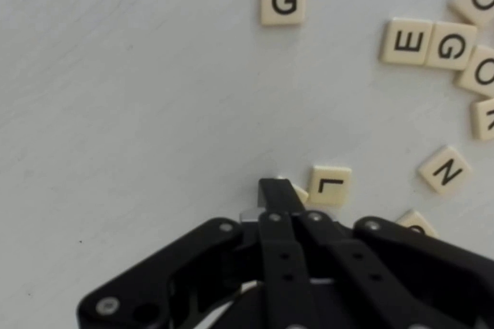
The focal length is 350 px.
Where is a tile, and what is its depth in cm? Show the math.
Pixel: (408, 31)
Edge pixels: (384, 39), (429, 43)
Apparent size = √((429 - 384)² + (43 - 39)²) = 45 px
Actual size ≈ 2.0 cm
Distance = focal length × actual size / apparent size = 350 × 2.0 / 45 = 15.6 cm
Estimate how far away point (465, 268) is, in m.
0.098
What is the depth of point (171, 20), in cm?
15.3
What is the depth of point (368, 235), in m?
0.117
